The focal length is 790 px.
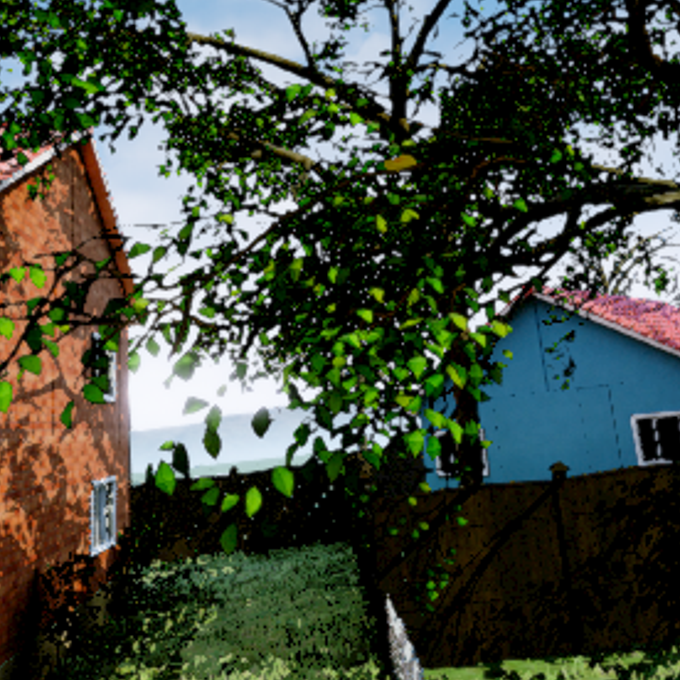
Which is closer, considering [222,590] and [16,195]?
[16,195]

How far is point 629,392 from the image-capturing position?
22.6 meters

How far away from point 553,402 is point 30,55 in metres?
22.1

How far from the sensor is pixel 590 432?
23494 millimetres

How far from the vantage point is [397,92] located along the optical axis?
1577 centimetres

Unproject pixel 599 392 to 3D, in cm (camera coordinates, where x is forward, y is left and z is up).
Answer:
(2324, -767, -136)

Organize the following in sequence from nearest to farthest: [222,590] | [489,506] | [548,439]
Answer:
[489,506] < [222,590] < [548,439]

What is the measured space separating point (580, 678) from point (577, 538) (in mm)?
1982

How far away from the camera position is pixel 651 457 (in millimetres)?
22291

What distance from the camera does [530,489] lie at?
1256 cm

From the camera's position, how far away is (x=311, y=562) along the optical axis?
21.7 m

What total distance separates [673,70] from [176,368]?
12.9ft

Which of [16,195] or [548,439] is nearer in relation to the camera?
[16,195]

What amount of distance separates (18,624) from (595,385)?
53.2 ft

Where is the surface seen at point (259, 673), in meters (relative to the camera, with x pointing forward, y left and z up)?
(12.42, 1.05, -4.52)

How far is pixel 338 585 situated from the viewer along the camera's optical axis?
18934 millimetres

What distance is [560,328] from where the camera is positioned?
24050 mm

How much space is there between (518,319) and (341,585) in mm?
10235

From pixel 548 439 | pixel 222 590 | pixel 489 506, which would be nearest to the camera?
pixel 489 506

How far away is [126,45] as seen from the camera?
1019 centimetres

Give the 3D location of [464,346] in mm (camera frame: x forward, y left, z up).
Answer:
(4442, -709, 1)

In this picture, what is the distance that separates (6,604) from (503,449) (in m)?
16.3

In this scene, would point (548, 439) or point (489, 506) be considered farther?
point (548, 439)
